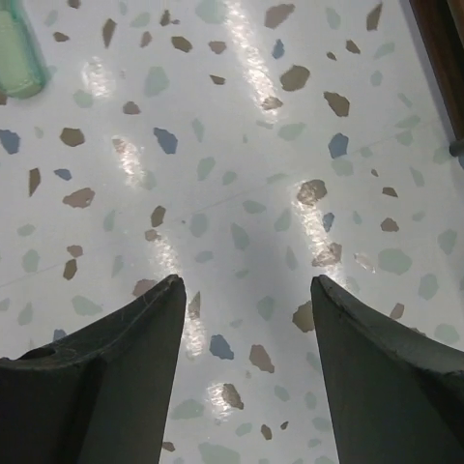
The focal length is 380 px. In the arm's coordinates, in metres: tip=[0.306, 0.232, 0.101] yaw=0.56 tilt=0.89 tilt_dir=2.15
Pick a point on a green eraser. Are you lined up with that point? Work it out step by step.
Green eraser: at (12, 43)
Spot straight below the gripper: (252, 268)
Offset right in the image ~ -0.147 m
Offset up in the image ~ 0.138 m
Image right, in the arm's axes = (cos(yaw), sin(yaw)) = (cos(0.56), sin(0.56)) = (0.847, 0.531)
Image up, in the arm's axes = (-sin(yaw), cos(yaw)) = (-0.531, 0.847)
Move = offset right * image right + offset up * image up = -0.147 * (0.847, 0.531) + 0.138 * (-0.531, 0.847) = (-0.198, 0.039) m
New position = tip + move = (0.306, 0.232) + (-0.198, 0.039) = (0.108, 0.271) m
Length of the move = sqrt((-0.198)**2 + 0.039**2) = 0.202 m
Lined up (within 0.02 m)? 0.202 >= 0.02, so no
